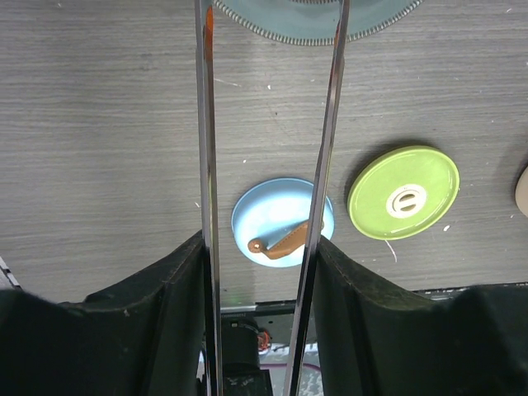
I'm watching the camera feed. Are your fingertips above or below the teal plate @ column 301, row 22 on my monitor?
The fingertips appear below the teal plate @ column 301, row 22 in the frame.
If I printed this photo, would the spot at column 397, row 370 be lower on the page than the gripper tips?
Yes.
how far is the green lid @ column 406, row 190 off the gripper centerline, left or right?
The left/right displacement of the green lid @ column 406, row 190 relative to the tool tip is 0.148 m right.
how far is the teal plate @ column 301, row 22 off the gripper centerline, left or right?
The left/right displacement of the teal plate @ column 301, row 22 relative to the tool tip is 0.028 m right.
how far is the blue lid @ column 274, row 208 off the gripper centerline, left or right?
The left/right displacement of the blue lid @ column 274, row 208 relative to the tool tip is 0.011 m right.
